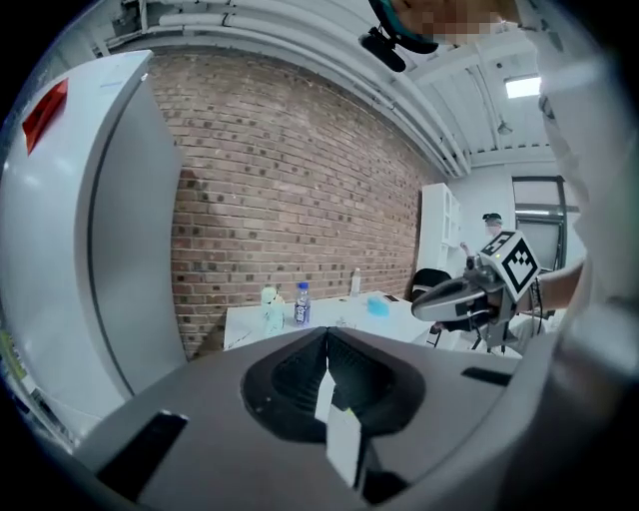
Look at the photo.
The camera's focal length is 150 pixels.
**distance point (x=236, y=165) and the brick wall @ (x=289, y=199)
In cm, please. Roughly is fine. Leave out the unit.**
35

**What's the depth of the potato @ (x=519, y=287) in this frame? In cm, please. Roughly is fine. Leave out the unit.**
not in view

